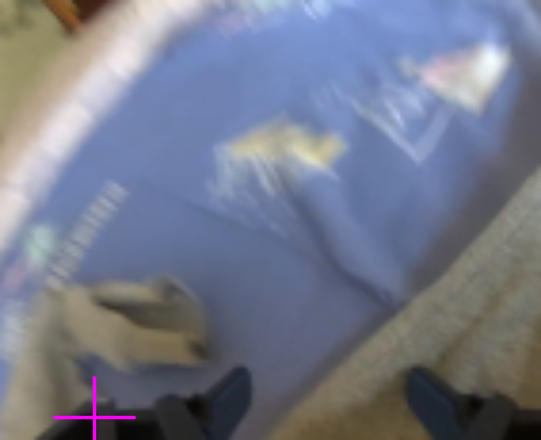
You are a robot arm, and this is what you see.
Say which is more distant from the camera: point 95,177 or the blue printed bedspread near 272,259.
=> point 95,177
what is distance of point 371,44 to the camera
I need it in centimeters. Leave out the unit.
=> 32.1
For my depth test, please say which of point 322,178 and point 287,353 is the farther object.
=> point 322,178
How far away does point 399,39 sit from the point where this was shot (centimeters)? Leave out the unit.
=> 30.4
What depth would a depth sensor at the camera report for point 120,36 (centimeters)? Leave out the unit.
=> 65.1
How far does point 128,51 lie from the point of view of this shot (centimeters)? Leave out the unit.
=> 65.4
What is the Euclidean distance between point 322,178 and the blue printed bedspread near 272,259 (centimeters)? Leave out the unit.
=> 6.0
